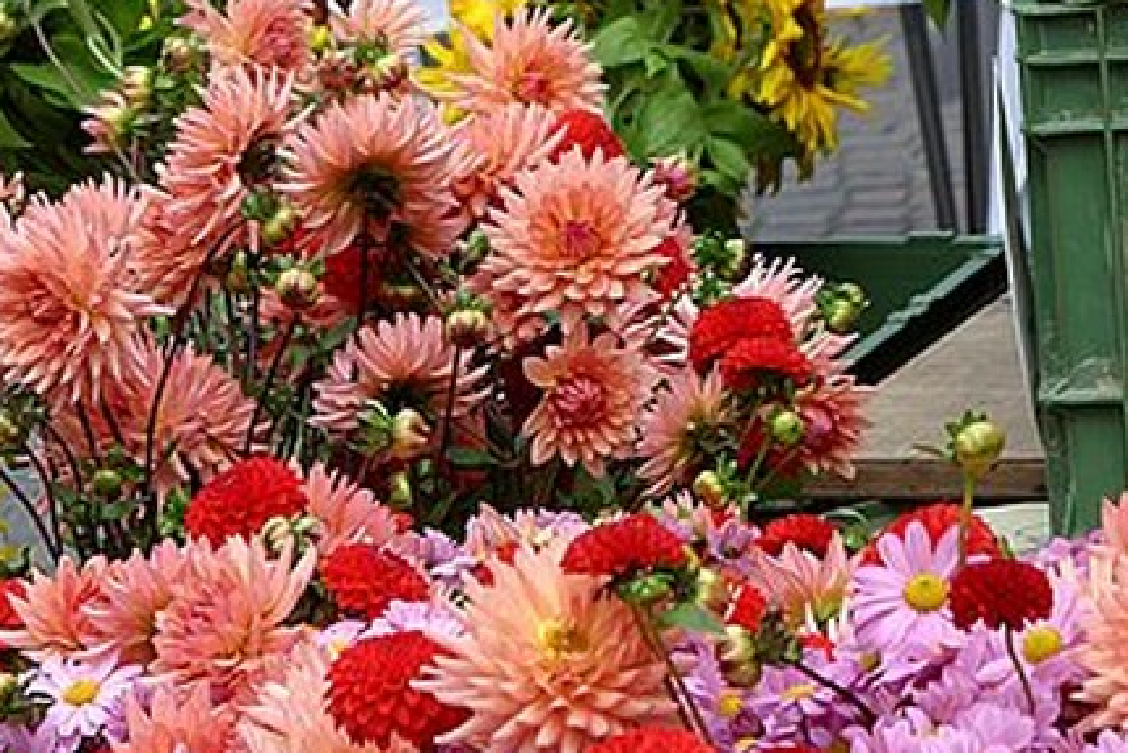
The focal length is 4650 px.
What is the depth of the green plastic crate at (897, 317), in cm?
407.8
